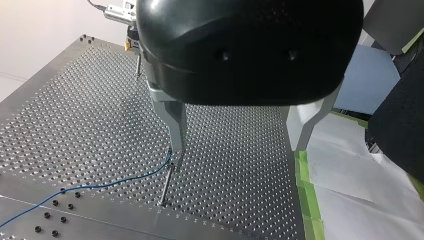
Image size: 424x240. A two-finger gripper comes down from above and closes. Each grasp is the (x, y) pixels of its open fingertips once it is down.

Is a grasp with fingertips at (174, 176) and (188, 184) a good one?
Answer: No

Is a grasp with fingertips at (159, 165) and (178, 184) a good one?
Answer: Yes

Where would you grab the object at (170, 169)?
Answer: [[161, 171], [176, 178]]

